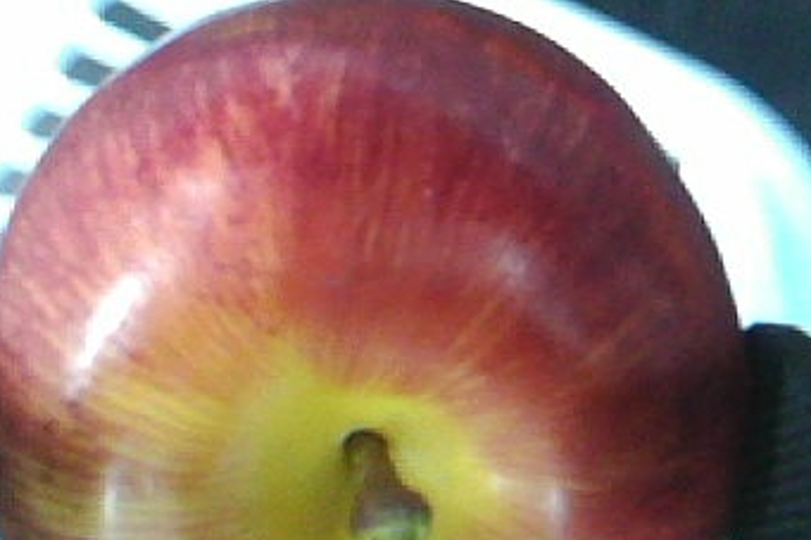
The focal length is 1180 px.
Compute the distance from the fingertips to the streaked apple at pixel column 360, row 355.
[A] 5 cm
[B] 2 cm
B
